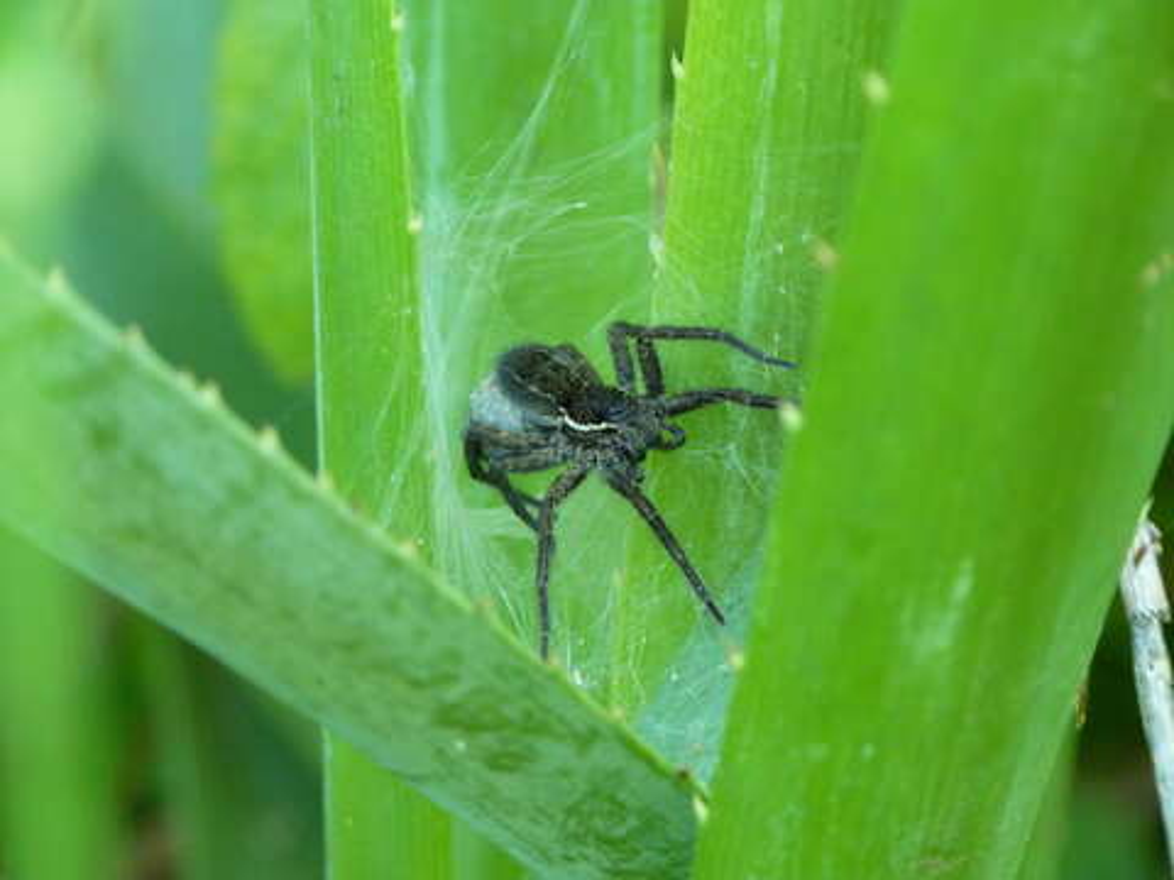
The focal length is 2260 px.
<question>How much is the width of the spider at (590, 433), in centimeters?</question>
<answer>I'd estimate 2.9 centimeters.</answer>
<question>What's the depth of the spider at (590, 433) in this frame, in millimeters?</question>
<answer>The depth is 198 millimeters.</answer>
